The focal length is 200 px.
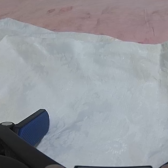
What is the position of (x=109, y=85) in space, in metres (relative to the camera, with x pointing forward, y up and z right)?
(0.181, -0.001, 0.023)

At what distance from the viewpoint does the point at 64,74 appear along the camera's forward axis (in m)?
0.195

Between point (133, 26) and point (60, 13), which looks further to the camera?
point (60, 13)

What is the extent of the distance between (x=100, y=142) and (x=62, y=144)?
29 millimetres

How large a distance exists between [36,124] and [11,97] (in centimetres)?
7.1

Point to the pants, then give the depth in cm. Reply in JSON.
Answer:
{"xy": [105, 83], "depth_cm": 18.2}

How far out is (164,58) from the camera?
0.185 meters

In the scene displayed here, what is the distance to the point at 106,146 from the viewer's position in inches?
5.62

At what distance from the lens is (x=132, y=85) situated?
177 millimetres

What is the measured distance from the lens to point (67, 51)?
0.694 ft

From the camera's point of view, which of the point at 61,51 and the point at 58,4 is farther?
the point at 58,4

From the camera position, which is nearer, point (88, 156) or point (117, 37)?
point (88, 156)

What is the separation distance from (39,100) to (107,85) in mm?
64

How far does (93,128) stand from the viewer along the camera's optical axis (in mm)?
155

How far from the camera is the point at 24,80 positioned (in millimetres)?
195

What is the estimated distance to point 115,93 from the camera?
0.175 metres

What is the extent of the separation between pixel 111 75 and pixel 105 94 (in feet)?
0.070

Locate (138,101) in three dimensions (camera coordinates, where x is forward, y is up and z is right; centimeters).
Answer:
(16.6, -1.6, 4.7)
